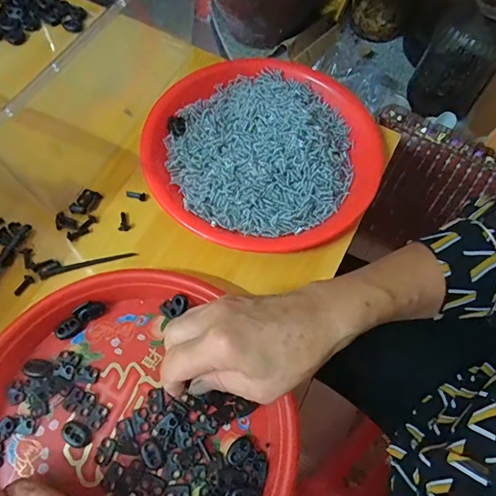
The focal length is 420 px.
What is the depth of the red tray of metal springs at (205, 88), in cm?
41.1
